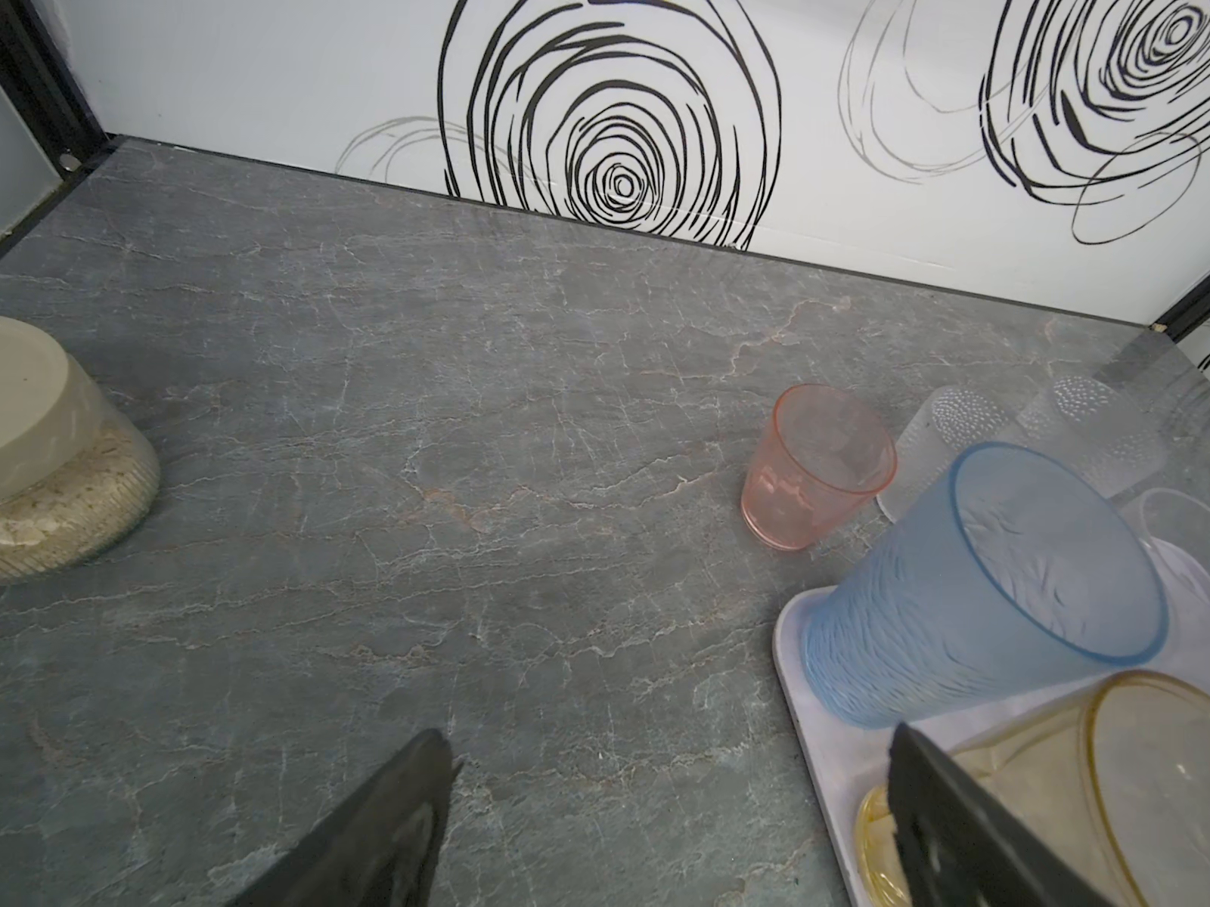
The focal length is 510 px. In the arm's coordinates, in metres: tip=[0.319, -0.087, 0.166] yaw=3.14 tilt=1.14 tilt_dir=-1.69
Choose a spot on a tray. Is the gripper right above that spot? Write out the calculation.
Tray: pixel (807, 707)
Going straight down, the gripper lands at: (573, 831)
Gap right in the image ≈ 0.117 m
Gap up in the image ≈ 0.050 m
Image right, in the arm's axes = (cos(yaw), sin(yaw)) = (cos(3.14), sin(3.14)) = (-1.000, 0.002)
Image up, in the arm's axes = (-sin(yaw), cos(yaw)) = (-0.002, -1.000)
Move = gap right * image right + gap up * image up = 0.117 * (-1.000, 0.002) + 0.050 * (-0.002, -1.000) = (-0.117, -0.050) m
Goal = tip + move = (0.319, -0.087) + (-0.117, -0.050) = (0.202, -0.137) m
Length of the move = sqrt((-0.117)^2 + (-0.050)^2) = 0.127 m
Lined up (within 0.02 m)? 0.127 >= 0.02, so no
